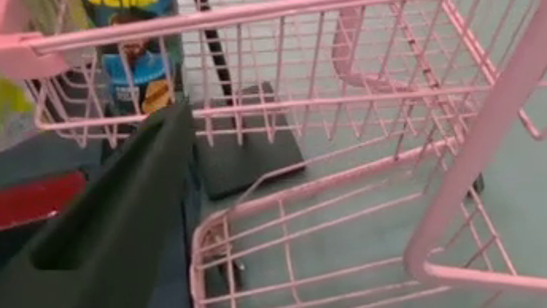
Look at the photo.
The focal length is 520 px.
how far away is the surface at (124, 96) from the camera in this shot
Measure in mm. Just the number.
429
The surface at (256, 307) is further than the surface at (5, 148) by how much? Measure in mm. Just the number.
336
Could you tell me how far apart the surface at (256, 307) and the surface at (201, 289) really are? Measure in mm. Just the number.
109
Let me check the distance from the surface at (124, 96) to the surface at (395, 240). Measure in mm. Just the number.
702
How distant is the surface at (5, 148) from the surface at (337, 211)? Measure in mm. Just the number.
627
